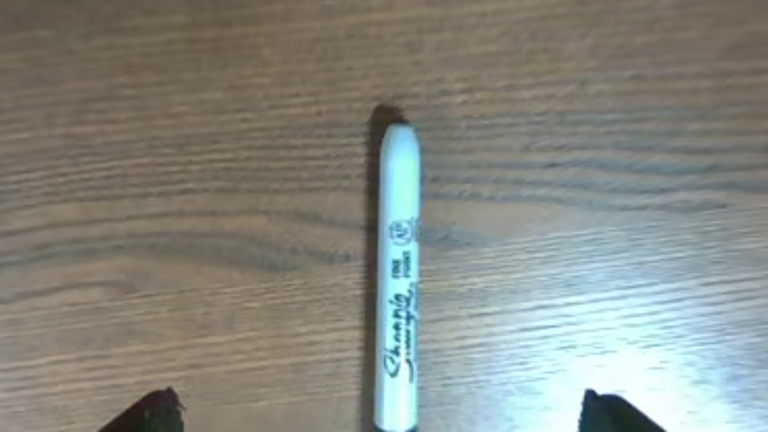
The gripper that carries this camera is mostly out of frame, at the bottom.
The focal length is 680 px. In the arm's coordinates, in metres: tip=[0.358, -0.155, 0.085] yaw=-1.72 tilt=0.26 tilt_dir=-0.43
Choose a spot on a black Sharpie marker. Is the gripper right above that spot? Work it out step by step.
Black Sharpie marker: pixel (399, 161)
Spot straight below the gripper: (362, 241)
Gap right in the picture ≈ 0.010 m
Gap up in the picture ≈ 0.024 m
Picture right, in the arm's axes = (cos(yaw), sin(yaw)) = (cos(-1.72), sin(-1.72)) = (-0.149, -0.989)
Picture up, in the arm's axes = (-sin(yaw), cos(yaw)) = (0.989, -0.149)
Move = gap right · picture right + gap up · picture up = 0.010 · (-0.149, -0.989) + 0.024 · (0.989, -0.149) = (0.022, -0.013) m
Goal = tip + move = (0.358, -0.155) + (0.022, -0.013) = (0.380, -0.168) m
Length of the move = √(0.022² + (-0.013)²) = 0.026 m
Lined up (within 0.02 m)? 0.026 ≥ 0.02, so no
